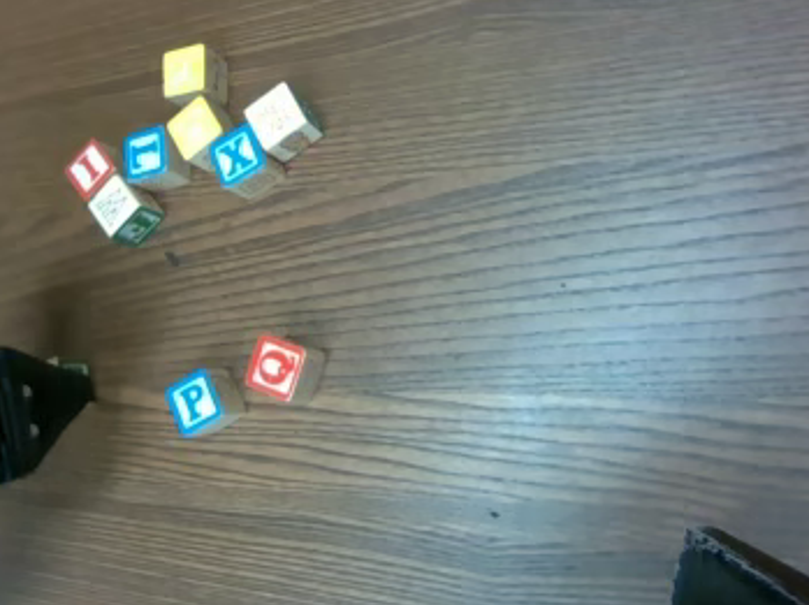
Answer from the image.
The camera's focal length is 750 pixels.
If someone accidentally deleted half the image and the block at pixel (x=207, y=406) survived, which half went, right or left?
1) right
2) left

1

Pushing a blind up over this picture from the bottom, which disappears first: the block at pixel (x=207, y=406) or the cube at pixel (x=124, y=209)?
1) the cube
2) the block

2

